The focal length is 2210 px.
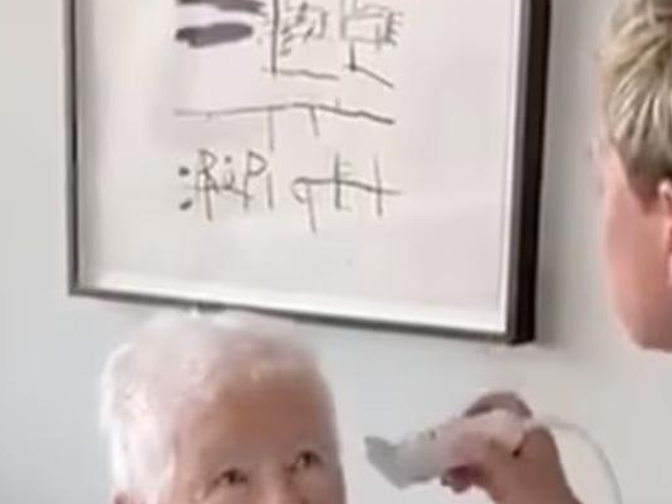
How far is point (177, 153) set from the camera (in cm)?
236

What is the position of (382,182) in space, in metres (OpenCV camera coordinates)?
(0.05, -0.07, 2.19)

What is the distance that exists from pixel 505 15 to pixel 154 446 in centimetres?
56

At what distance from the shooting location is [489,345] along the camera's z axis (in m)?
2.15

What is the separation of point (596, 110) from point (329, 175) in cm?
32

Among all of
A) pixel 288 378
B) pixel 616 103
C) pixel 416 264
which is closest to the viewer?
pixel 616 103

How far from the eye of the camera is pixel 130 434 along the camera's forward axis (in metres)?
1.86

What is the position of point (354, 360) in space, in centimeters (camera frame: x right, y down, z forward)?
(2, 11, 227)

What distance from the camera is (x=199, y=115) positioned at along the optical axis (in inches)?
92.1

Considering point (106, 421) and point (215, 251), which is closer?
point (106, 421)

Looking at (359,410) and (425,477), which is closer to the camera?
(425,477)

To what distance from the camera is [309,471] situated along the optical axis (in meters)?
1.83

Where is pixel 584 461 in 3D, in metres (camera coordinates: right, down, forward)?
(0.23, 0.20, 2.09)

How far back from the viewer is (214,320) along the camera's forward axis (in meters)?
1.89

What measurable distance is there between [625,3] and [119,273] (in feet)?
3.25

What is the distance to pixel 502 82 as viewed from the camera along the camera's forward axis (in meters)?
2.10

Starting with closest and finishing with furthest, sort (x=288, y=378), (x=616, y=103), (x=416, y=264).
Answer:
(x=616, y=103) < (x=288, y=378) < (x=416, y=264)

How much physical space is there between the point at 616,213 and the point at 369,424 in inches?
31.2

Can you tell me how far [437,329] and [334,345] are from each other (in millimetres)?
148

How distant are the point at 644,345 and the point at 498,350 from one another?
0.60 meters

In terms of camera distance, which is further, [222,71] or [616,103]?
[222,71]

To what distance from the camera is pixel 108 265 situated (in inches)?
95.7

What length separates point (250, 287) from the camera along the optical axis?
232 centimetres
